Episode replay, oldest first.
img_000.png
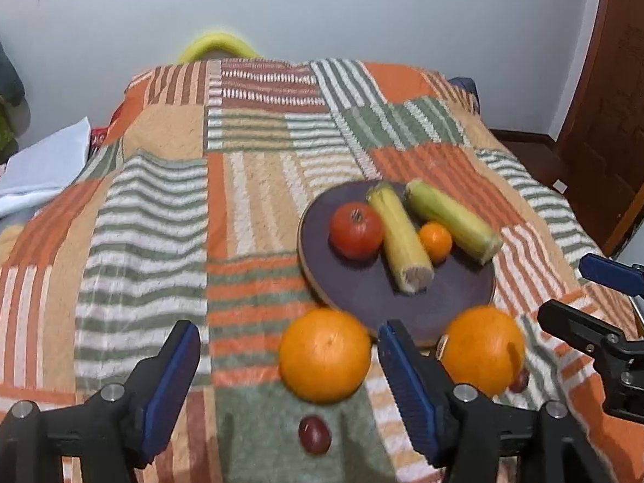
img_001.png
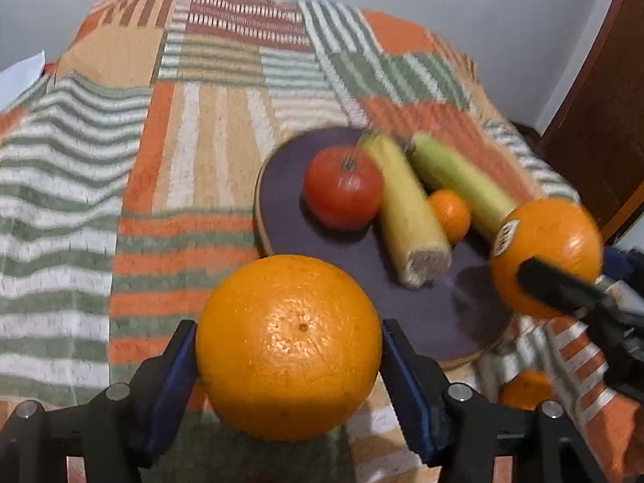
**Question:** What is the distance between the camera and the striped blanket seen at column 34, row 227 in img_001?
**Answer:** About 16.2cm

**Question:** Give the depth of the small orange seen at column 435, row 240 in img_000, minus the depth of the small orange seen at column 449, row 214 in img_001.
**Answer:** 8.5cm

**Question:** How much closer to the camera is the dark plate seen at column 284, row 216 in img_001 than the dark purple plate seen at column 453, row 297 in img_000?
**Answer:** 8.5cm

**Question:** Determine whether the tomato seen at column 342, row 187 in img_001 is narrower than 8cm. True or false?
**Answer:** True

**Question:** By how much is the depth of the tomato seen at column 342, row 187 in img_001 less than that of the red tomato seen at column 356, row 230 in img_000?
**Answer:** 9.6cm

